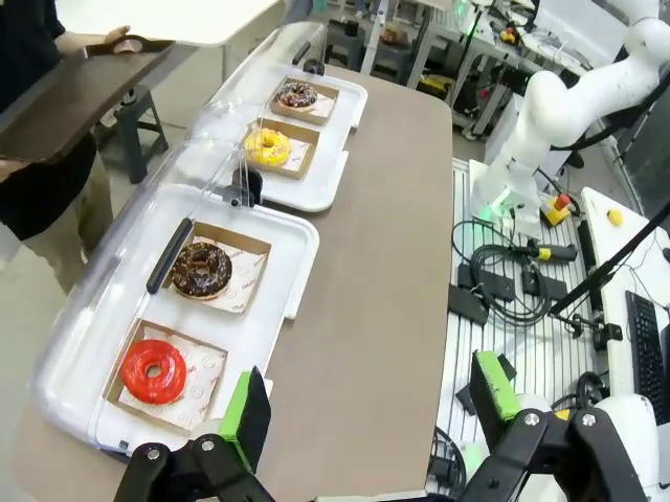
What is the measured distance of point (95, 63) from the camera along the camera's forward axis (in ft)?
2.00

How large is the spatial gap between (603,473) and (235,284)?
0.55m

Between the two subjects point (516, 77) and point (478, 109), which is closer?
point (516, 77)

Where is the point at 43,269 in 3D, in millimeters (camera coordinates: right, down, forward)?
(-1325, 58, 1372)

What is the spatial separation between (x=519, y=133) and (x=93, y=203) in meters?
1.15

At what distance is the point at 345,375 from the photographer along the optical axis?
0.53 metres

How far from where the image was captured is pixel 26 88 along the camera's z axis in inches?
20.11

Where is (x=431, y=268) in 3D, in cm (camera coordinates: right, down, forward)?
(17.6, 2.1, 67.0)

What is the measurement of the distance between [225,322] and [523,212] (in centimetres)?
84.6

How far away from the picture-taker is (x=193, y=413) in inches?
17.73

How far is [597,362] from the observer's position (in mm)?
787

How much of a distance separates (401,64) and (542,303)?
7.029 feet

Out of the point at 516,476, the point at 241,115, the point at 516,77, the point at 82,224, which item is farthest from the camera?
the point at 516,77

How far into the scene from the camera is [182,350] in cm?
48.3

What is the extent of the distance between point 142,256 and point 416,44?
9.090 ft

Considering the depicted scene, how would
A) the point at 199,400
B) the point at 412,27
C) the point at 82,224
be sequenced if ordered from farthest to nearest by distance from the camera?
the point at 412,27, the point at 82,224, the point at 199,400

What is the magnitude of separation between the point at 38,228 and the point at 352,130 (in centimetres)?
79.0

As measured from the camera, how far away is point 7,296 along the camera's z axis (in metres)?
1.25

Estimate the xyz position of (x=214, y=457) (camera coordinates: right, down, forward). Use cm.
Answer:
(-3.2, 5.4, 8.8)

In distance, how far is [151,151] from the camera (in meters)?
1.85

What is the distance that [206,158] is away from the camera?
1.525 feet

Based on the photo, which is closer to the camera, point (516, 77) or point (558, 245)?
point (558, 245)

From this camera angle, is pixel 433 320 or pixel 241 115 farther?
pixel 433 320
